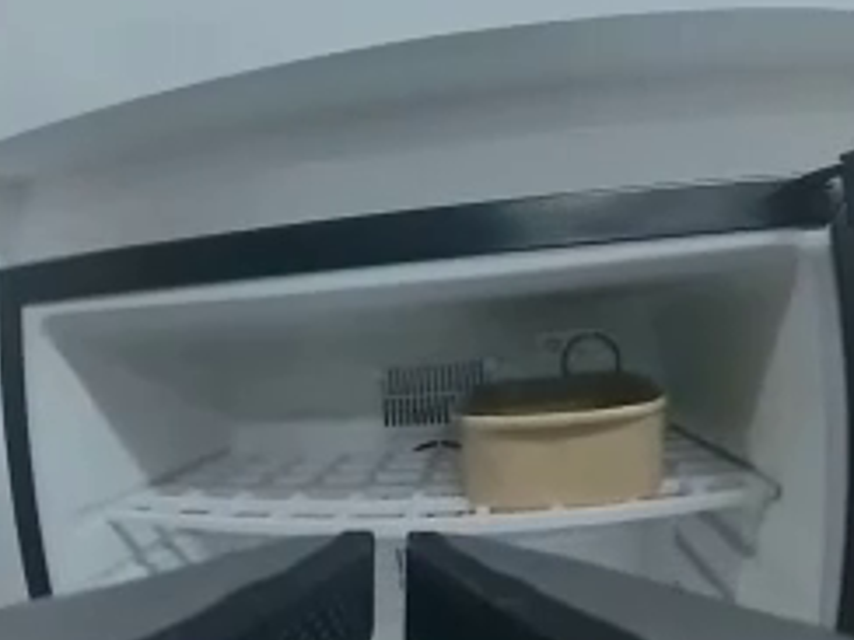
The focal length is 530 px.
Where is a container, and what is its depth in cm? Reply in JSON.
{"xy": [561, 442], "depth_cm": 23.0}
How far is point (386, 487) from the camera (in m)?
0.300
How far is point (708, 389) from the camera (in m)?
0.292
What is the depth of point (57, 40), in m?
0.600
